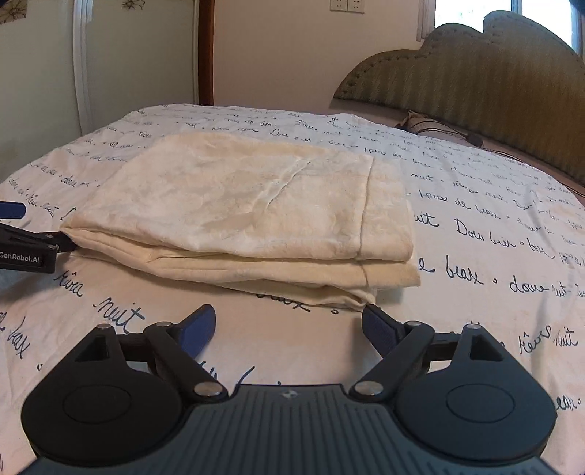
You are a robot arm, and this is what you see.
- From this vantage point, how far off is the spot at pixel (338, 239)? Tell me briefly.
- That's 163mm.
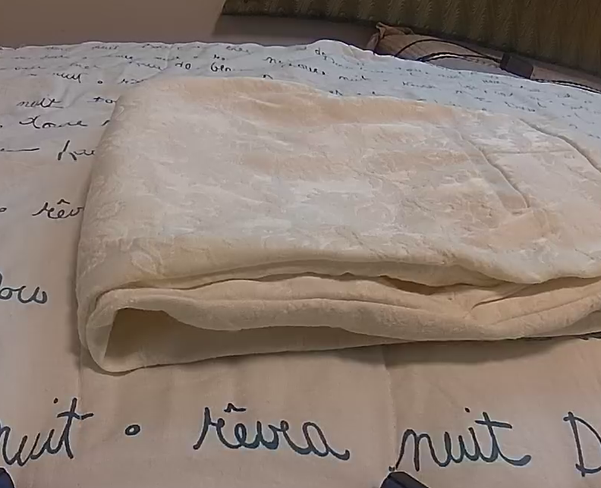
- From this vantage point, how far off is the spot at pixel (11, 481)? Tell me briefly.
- That's 114mm.
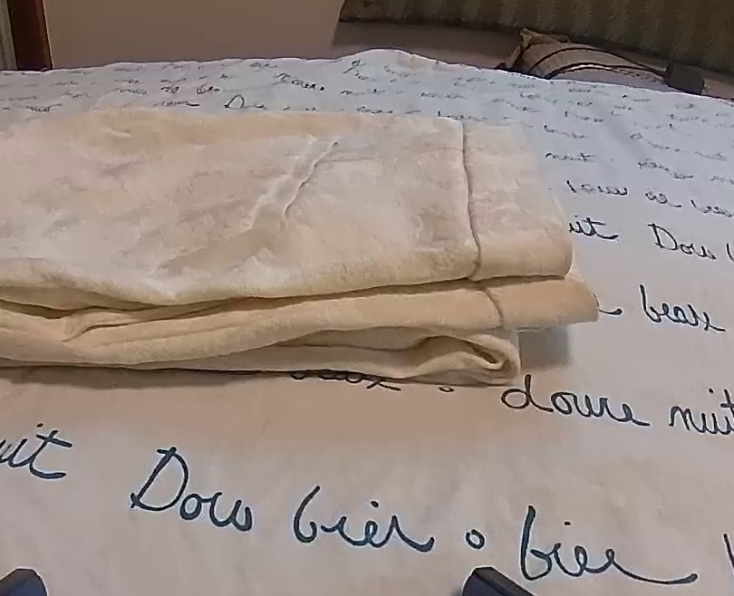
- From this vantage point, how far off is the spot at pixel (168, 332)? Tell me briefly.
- That's 208mm.
